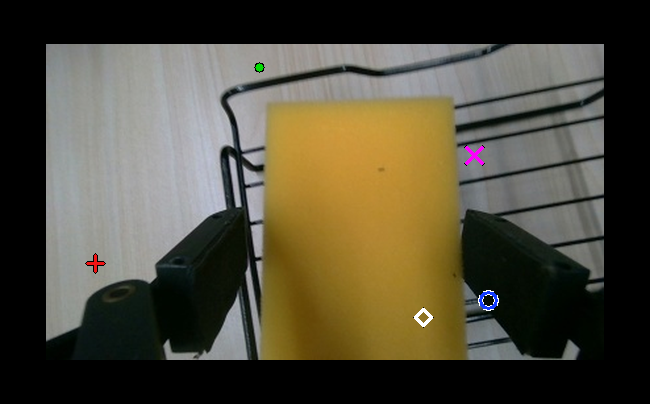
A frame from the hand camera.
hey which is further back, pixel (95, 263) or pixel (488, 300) pixel (95, 263)
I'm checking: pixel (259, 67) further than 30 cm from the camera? No.
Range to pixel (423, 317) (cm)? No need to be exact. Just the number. 8
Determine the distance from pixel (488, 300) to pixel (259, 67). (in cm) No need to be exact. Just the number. 18
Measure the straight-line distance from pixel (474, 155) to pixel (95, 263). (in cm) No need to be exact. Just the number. 24
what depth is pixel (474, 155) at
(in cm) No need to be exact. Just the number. 17
